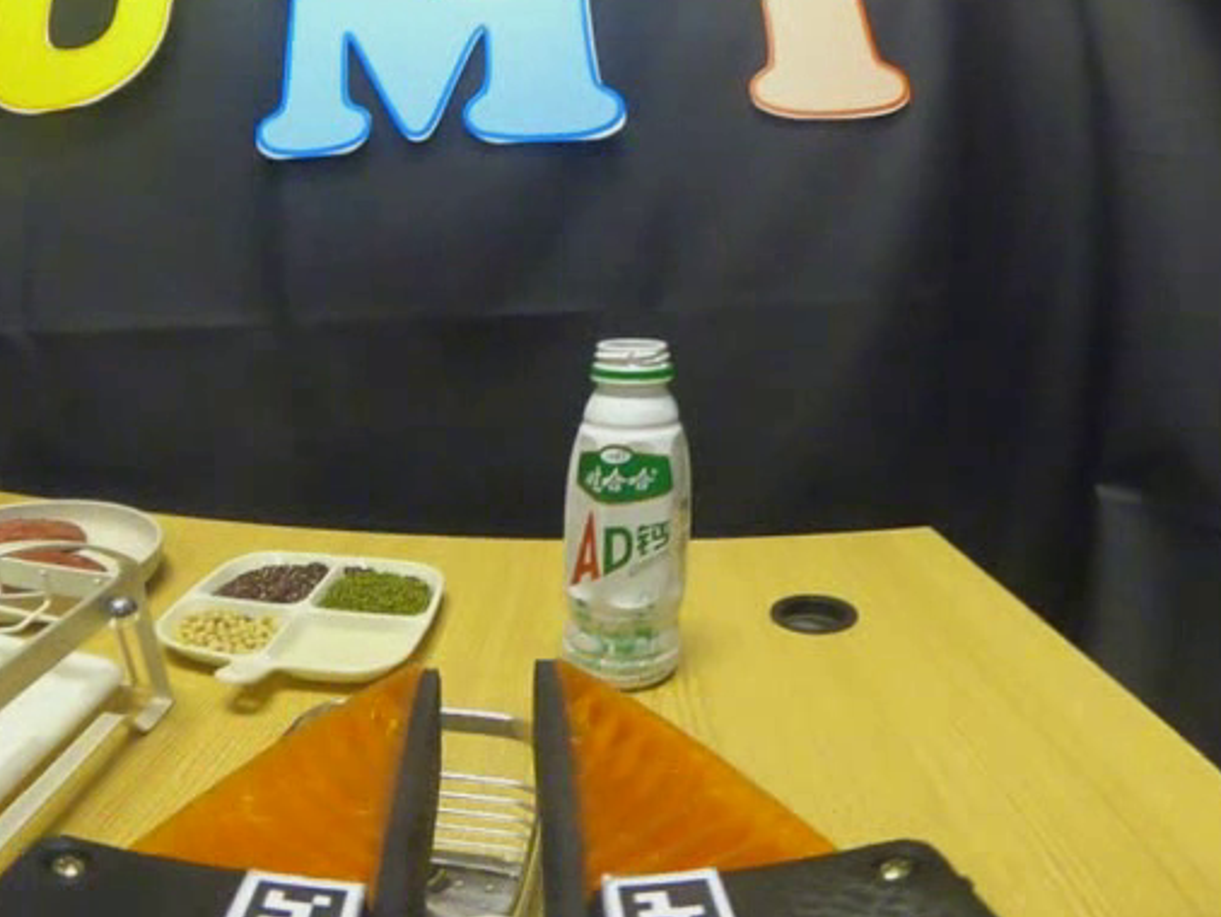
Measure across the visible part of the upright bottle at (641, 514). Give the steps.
Actual size ≈ 5.9 cm
Opposite edges: (565, 514), (691, 514)
Apparent size = 691 - 565 = 126 px
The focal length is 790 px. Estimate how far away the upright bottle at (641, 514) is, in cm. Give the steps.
Distance = focal length × actual size / apparent size = 790 × 5.9 / 126 = 37.0 cm
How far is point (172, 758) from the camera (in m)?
0.294
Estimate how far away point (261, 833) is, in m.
0.081
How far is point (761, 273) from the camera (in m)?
0.690
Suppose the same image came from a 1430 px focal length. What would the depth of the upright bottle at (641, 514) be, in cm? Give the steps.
Distance = focal length × actual size / apparent size = 1430 × 5.9 / 126 = 67.0 cm
